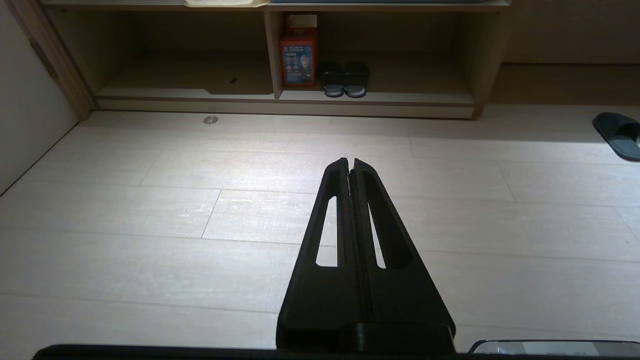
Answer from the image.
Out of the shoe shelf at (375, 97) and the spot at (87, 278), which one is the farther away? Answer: the shoe shelf at (375, 97)
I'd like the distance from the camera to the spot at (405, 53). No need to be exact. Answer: 159 centimeters
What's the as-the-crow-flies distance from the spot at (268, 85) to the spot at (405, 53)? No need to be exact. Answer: 71 centimeters
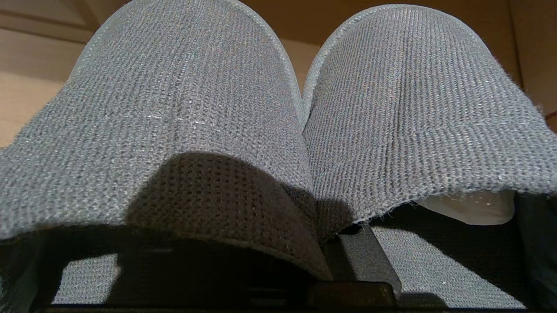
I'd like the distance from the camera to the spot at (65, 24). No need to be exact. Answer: 72 centimeters
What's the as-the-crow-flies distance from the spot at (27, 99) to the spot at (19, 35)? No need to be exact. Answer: 19 centimeters
